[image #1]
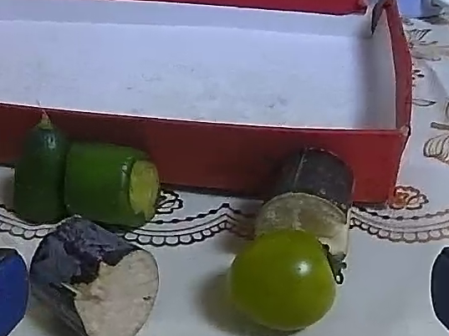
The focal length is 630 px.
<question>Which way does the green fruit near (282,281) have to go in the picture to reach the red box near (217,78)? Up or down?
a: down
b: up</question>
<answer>b</answer>
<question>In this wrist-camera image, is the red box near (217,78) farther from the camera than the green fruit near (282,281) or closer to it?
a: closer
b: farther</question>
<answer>b</answer>
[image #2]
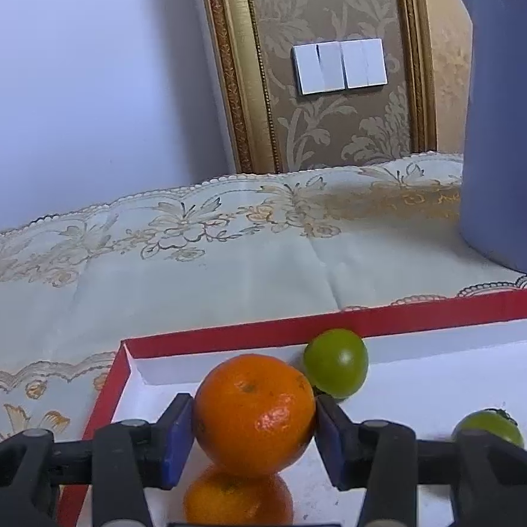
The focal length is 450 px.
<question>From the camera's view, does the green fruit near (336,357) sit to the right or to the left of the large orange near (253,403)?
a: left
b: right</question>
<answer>b</answer>
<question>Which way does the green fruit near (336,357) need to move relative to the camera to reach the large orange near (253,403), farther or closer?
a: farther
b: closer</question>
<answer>b</answer>
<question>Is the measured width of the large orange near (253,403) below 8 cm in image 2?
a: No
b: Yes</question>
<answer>b</answer>
